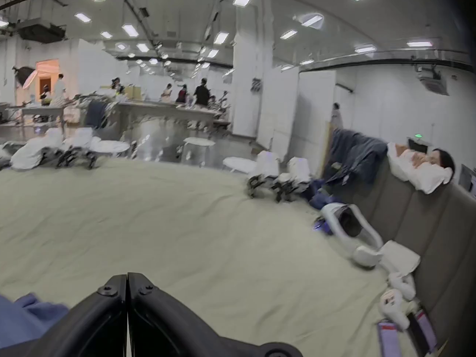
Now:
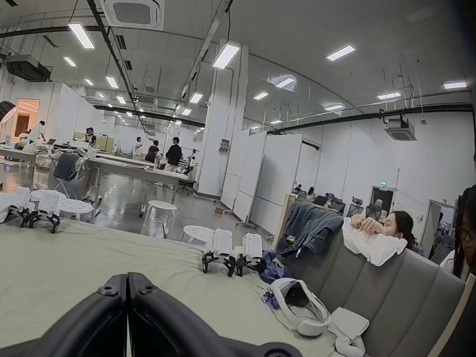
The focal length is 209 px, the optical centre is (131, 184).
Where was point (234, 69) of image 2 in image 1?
[257, 6]
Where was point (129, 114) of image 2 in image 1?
[153, 61]
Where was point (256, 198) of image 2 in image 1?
[293, 137]
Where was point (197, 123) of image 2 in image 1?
[225, 65]
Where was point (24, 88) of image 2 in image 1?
[41, 51]
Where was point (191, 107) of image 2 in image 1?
[217, 48]
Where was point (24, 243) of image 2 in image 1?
[61, 179]
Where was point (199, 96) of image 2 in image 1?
[224, 36]
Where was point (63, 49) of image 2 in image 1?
[73, 6]
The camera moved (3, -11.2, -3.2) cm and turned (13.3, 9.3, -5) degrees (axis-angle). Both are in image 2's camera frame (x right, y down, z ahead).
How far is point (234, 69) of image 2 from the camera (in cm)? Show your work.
Same point in image 1: (257, 6)
Lens distortion: too large to triangulate
Depth by eye ≈ 537.8 cm
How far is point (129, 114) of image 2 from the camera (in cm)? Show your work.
Same point in image 1: (153, 61)
Lens distortion: too large to triangulate
Depth by eye ≈ 745.5 cm
